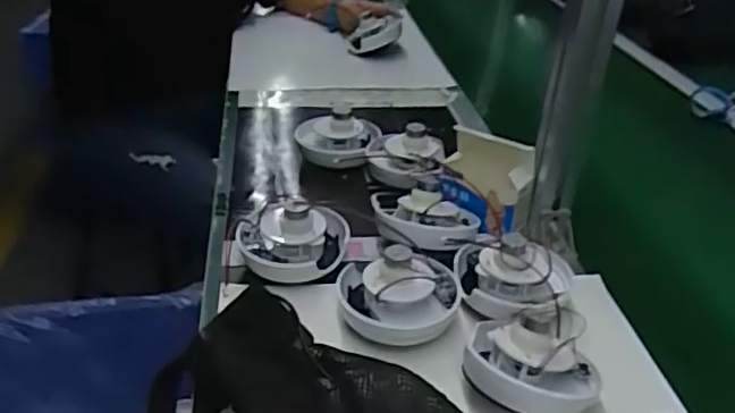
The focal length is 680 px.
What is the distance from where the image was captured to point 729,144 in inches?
36.61

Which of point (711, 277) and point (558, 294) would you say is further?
point (711, 277)

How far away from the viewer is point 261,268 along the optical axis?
0.61m

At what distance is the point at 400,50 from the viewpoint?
1.05 m

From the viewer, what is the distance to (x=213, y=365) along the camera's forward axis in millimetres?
463

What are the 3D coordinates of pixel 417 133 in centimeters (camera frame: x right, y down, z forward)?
(5.6, -8.1, 75.5)

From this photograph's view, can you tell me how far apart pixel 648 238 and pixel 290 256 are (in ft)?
1.35

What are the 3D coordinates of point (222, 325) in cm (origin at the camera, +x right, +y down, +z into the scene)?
(-10.5, 8.6, 49.7)

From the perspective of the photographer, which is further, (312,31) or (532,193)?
(312,31)

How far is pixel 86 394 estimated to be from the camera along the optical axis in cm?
83.9

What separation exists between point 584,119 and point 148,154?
75.9 cm

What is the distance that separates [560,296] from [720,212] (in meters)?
0.38

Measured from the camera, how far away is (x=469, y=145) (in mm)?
691

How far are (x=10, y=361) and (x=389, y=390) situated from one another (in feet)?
1.70

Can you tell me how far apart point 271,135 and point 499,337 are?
1.459 ft

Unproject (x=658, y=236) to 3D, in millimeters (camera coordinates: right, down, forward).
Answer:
(330, 34, 776)

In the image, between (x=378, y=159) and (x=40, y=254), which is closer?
(x=378, y=159)

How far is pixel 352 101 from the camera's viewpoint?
99.0 cm

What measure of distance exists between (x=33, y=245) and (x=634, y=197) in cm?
121.4

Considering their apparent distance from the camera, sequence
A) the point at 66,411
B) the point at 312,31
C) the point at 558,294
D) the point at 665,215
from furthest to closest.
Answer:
the point at 312,31 > the point at 66,411 > the point at 665,215 > the point at 558,294

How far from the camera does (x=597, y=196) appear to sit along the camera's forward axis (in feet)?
2.31

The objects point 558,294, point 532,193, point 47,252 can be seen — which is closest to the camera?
point 558,294

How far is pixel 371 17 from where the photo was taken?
39.16 inches
